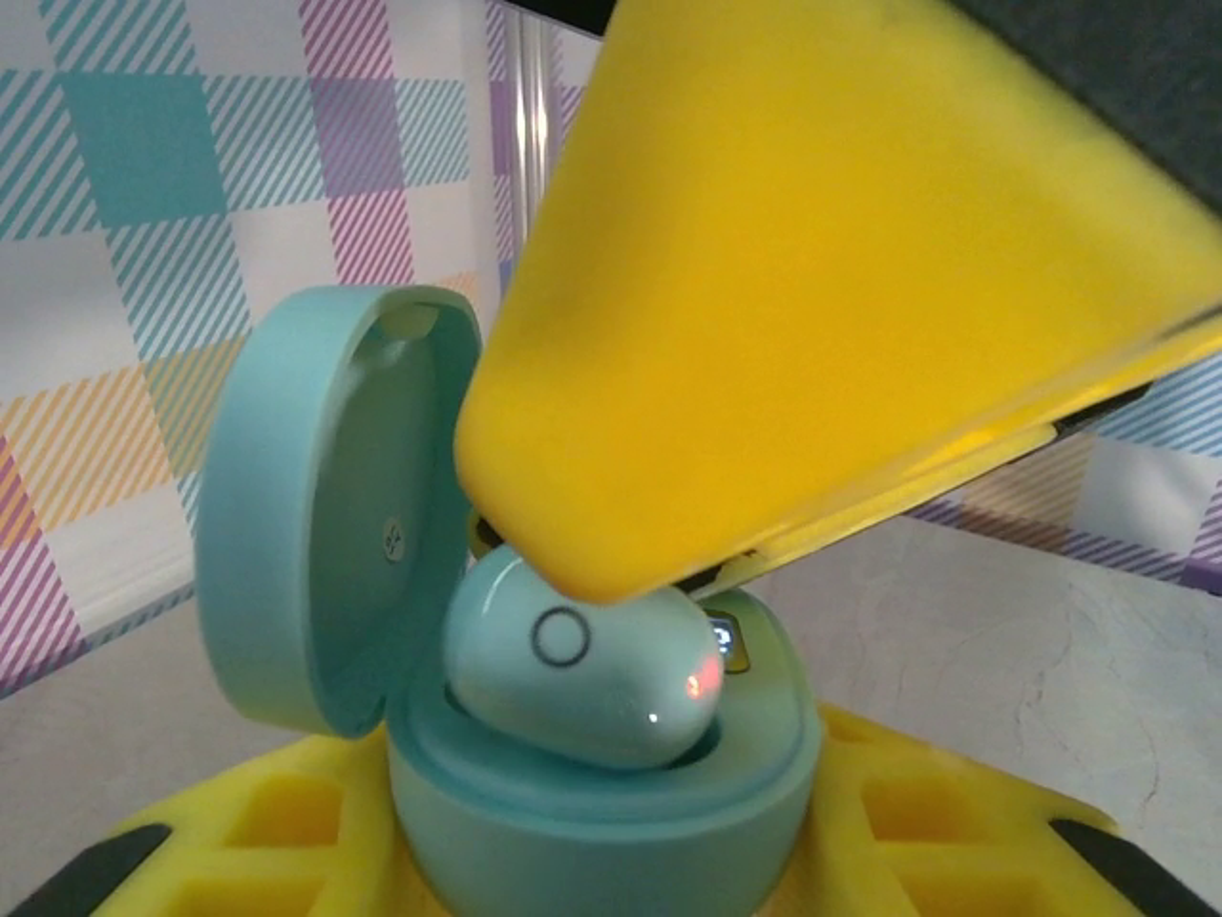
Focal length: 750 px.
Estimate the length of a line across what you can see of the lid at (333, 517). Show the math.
Real size ~ 3.5 cm
Edge pixels: (321, 733), (346, 286)
Size in the image = sqrt((346 - 321)**2 + (733 - 286)**2) = 448 px
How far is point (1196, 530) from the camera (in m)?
0.603
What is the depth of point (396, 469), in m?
0.080
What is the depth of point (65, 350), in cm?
46.2
